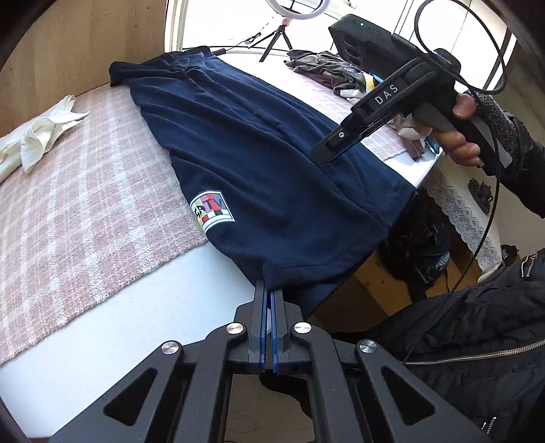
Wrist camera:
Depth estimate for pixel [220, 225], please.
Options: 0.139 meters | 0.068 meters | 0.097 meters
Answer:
0.139 meters
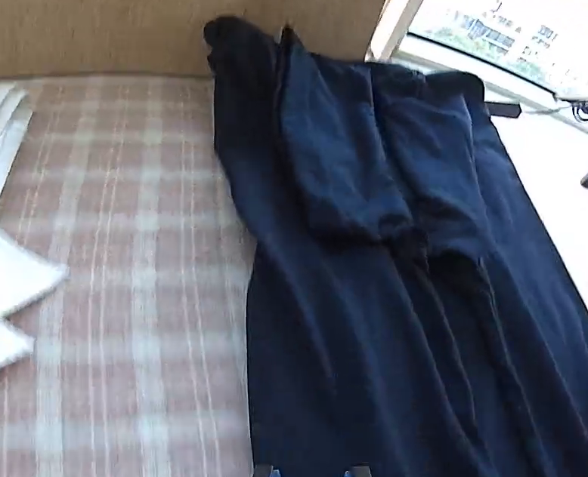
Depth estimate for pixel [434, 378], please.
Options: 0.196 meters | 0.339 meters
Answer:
0.196 meters
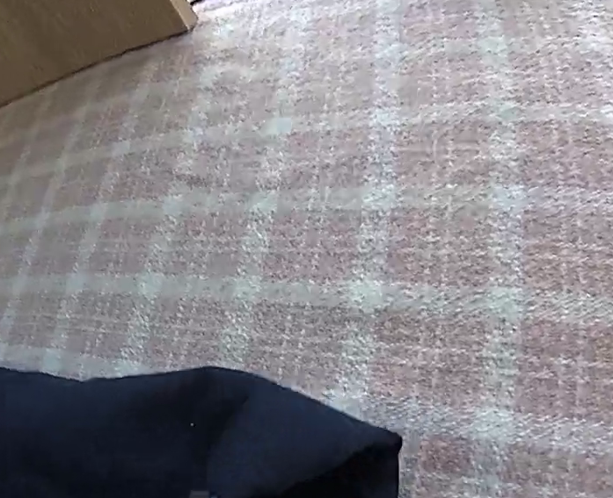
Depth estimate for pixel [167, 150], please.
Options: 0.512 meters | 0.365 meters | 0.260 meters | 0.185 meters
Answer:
0.260 meters
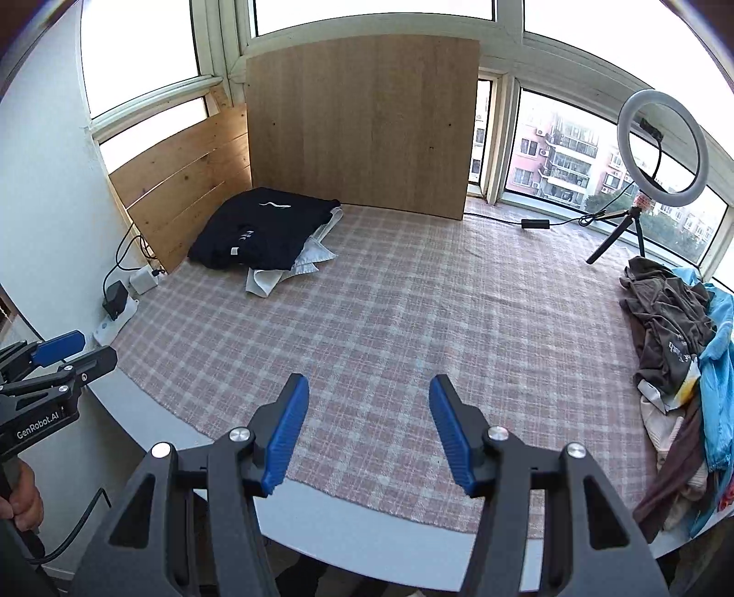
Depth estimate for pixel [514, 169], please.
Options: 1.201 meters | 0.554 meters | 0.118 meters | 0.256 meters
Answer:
0.554 meters
